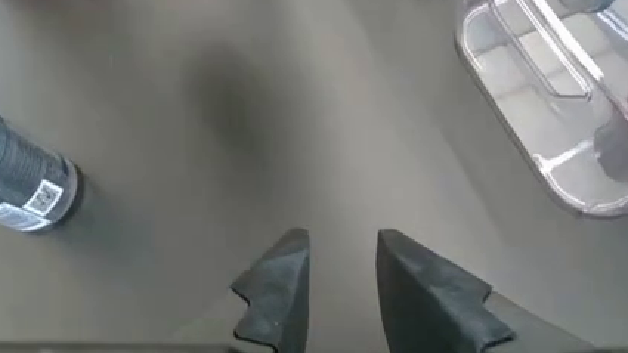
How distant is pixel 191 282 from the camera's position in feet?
0.901

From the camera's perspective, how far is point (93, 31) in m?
0.345

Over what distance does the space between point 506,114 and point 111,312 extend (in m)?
0.254

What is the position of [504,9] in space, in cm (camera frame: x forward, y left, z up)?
(20.7, -8.2, 7.2)

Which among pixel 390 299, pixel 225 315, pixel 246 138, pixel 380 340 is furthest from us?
pixel 246 138

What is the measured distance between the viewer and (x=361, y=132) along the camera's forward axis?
289 mm

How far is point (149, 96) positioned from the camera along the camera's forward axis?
12.52 inches

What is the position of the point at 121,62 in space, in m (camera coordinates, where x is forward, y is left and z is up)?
(0.331, 0.135, 0.080)

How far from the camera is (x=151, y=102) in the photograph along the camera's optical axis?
317 mm

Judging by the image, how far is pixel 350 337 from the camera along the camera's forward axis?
25.3 centimetres

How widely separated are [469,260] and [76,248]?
230mm

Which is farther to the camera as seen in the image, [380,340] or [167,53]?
[167,53]

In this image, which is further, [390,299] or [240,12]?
[240,12]

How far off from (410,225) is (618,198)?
4.23 inches

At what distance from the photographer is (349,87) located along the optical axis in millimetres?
299

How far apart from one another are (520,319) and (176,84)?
29.1cm

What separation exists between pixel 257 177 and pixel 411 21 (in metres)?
0.142

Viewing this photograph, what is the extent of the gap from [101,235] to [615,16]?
1.113ft

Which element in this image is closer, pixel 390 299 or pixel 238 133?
pixel 390 299

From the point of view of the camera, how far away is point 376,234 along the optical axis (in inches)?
10.58

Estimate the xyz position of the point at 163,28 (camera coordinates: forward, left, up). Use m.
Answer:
(0.336, 0.108, 0.106)

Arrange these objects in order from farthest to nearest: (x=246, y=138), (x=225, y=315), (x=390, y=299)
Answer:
(x=246, y=138)
(x=390, y=299)
(x=225, y=315)

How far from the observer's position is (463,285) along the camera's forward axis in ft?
0.257
